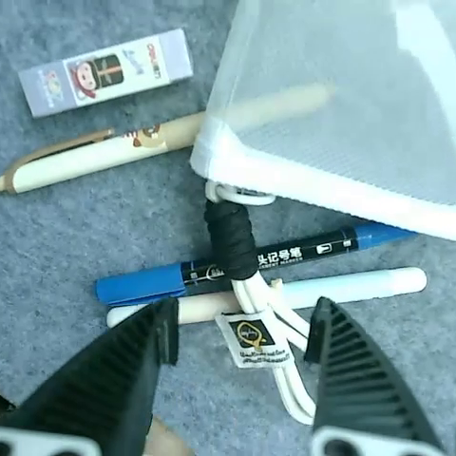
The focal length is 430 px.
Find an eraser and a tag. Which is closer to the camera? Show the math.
Eraser: at (151, 62), depth ≈ 14.9 cm
Tag: at (256, 346), depth ≈ 18.5 cm
Depths: 14.9 < 18.5
Closer: eraser
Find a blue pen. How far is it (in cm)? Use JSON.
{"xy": [146, 285], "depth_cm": 18.7}
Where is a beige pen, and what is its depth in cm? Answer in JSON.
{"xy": [100, 151], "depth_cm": 16.8}
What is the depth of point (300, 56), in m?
0.162
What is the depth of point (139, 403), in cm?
9.5
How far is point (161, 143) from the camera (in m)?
0.166
